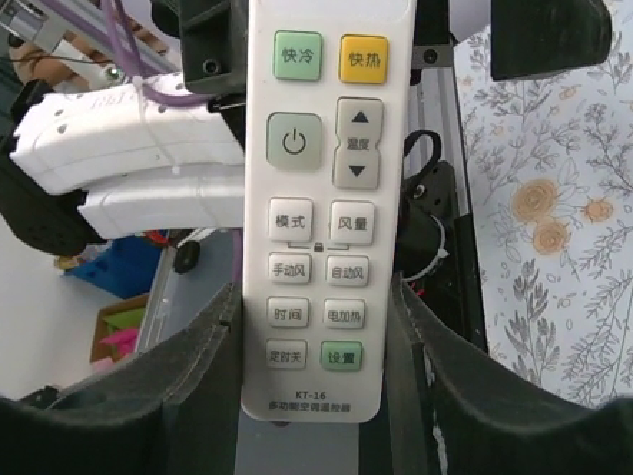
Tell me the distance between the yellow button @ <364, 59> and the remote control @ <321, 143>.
about 0.020 m
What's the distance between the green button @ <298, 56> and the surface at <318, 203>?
about 0.032 m
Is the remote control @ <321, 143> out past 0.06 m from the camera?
yes
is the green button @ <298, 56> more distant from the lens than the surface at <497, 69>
no
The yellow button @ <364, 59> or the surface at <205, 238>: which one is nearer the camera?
the yellow button @ <364, 59>
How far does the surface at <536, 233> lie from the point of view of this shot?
about 0.431 m
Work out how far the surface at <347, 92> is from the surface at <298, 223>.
about 0.031 m
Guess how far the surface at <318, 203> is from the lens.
about 0.127 m
